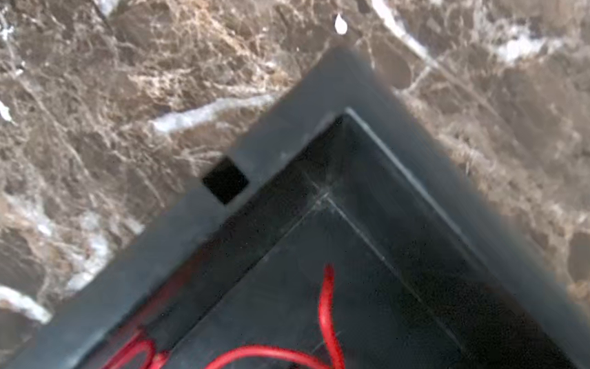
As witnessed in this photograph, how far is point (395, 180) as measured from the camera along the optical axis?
0.092 m

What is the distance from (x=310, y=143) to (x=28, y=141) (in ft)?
0.409

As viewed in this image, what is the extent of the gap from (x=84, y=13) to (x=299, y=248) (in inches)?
4.26

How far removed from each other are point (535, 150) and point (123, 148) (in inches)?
5.88

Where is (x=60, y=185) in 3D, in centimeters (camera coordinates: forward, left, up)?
(16.9, 7.9, -0.2)

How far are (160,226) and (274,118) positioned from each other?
2.8 cm

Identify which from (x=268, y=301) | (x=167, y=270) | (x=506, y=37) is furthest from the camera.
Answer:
(x=506, y=37)

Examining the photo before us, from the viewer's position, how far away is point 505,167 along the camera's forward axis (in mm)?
168

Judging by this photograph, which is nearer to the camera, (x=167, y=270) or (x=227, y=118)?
(x=167, y=270)

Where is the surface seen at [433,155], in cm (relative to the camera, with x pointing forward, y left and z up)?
(8.9, -2.7, 0.5)

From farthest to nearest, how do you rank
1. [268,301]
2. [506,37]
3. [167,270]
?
[506,37] > [268,301] > [167,270]

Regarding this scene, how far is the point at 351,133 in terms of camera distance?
95mm

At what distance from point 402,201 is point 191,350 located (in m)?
0.094

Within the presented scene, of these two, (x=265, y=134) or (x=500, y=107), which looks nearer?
(x=265, y=134)

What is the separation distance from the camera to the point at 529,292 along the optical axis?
0.084 meters

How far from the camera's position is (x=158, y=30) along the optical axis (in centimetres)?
17.9

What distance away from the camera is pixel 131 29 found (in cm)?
17.9

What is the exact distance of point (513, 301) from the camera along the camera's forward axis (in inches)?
3.38

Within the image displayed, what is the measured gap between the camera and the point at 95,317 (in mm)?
84

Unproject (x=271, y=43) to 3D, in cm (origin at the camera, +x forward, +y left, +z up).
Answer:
(17.8, 0.8, 4.6)

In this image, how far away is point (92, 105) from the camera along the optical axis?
17.4 centimetres

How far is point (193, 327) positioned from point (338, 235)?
0.187ft

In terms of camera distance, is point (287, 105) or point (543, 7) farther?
point (543, 7)
